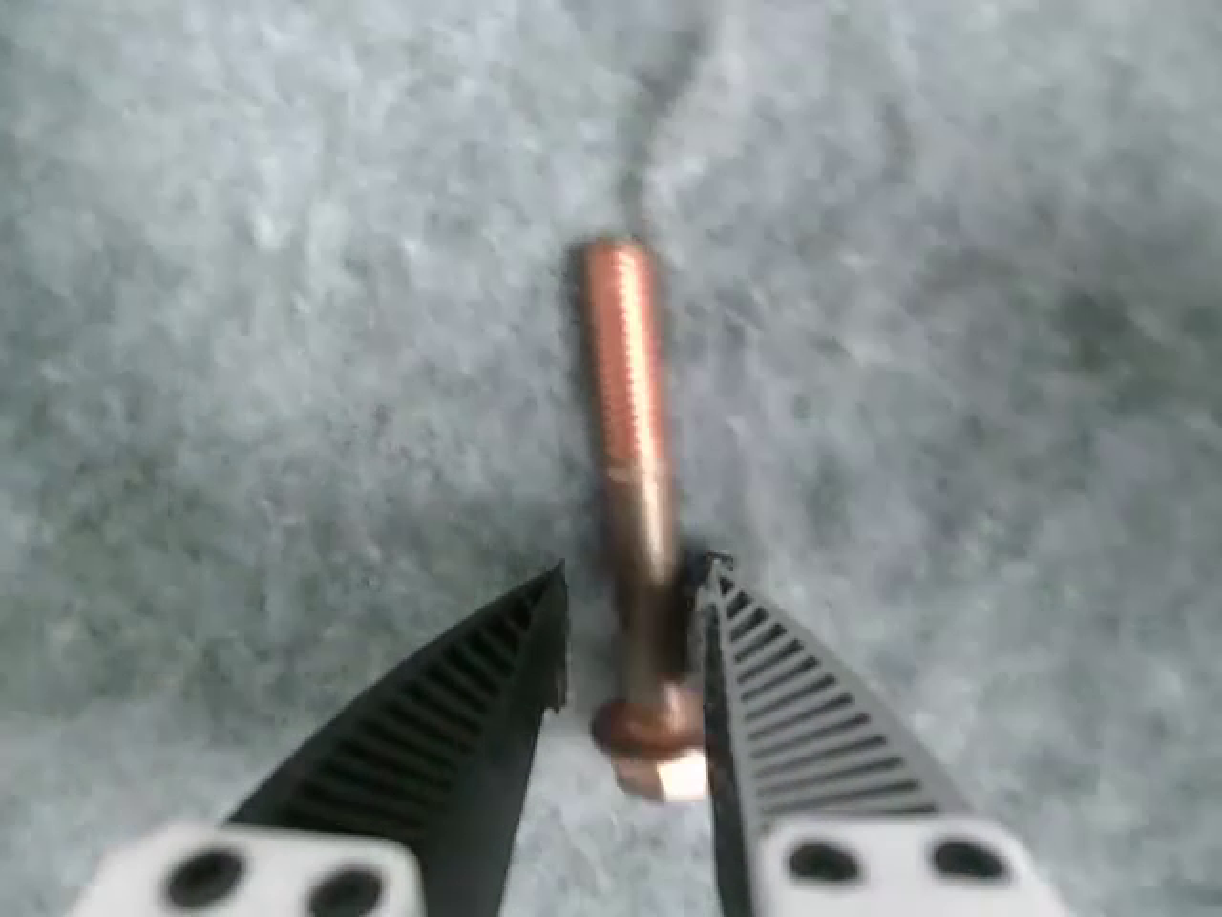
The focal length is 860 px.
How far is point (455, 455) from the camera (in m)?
0.123
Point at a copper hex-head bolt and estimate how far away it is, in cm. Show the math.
Location: (652, 730)
Edges: (635, 240), (649, 792)
Apparent size = √((649 - 635)² + (792 - 240)²) = 552 px
True size ≈ 7.3 cm
Distance = focal length × true size / apparent size = 860 × 7.3 / 552 = 11.4 cm
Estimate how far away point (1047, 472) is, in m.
0.115
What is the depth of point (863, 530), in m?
0.120
